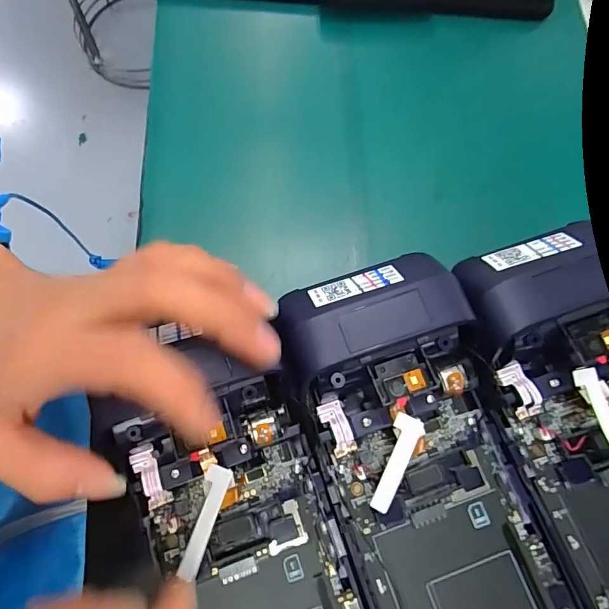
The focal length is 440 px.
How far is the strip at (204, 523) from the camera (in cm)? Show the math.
Endpoints: (224, 467), (180, 579)
Actual size ≈ 4.8 cm
Size in the image = √((224 − 180)² + (579 − 467)²) = 120 px
Depth = focal length × actual size / size in the image = 440 × 4.8 / 120 = 17.6 cm
